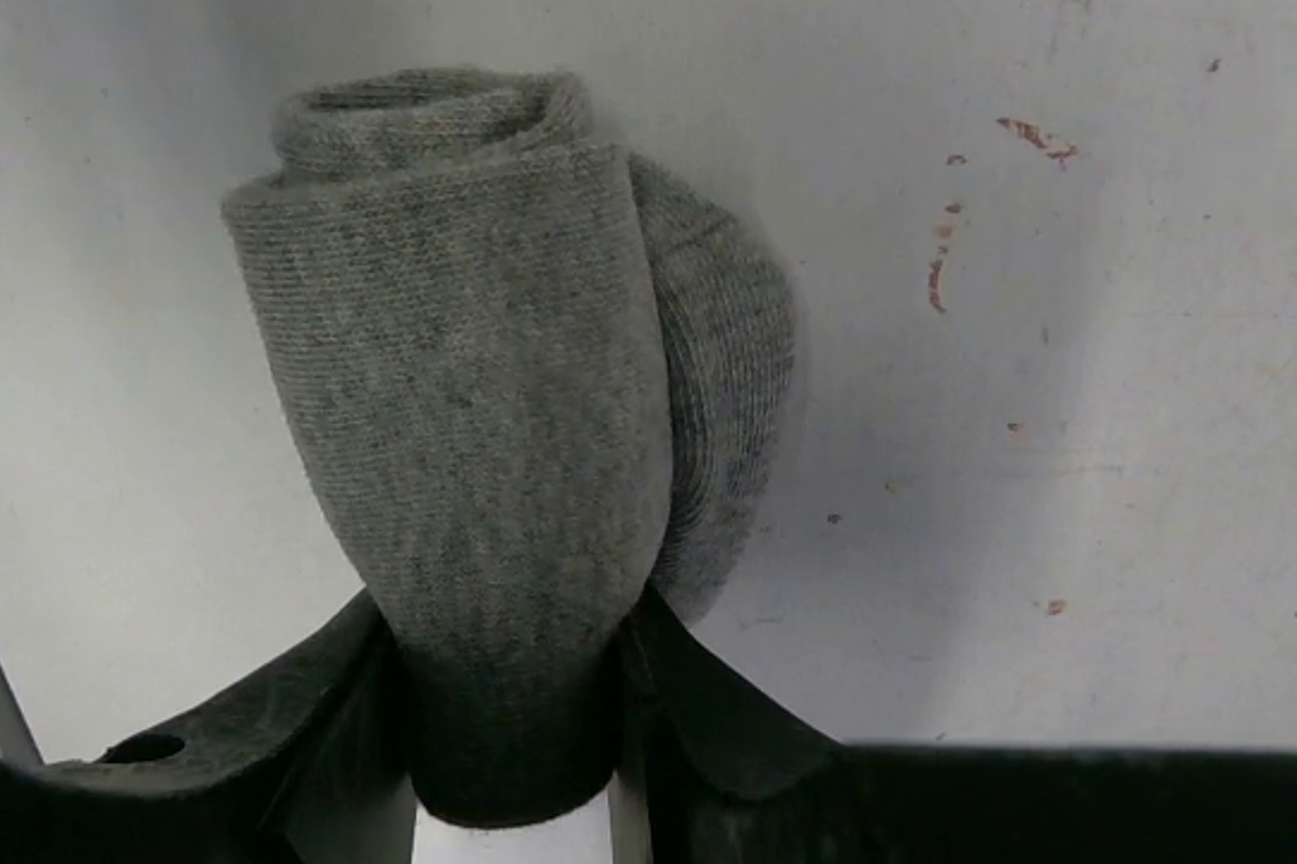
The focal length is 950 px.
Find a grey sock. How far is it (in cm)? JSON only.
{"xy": [443, 264], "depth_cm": 9.6}
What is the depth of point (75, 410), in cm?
18.4
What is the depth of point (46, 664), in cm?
23.4
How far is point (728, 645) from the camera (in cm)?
15.1
